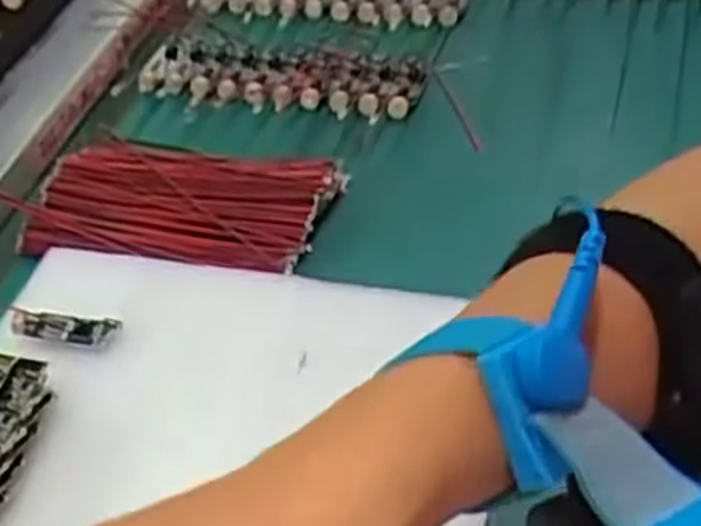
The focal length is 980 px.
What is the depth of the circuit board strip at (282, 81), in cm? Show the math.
Endpoints: (142, 66), (422, 94)
True size ≈ 15.1 cm
Size in pixels = √((422 - 142)² + (94 - 66)²) = 281 px
Depth = focal length × true size / size in pixels = 980 × 15.1 / 281 = 52.7 cm
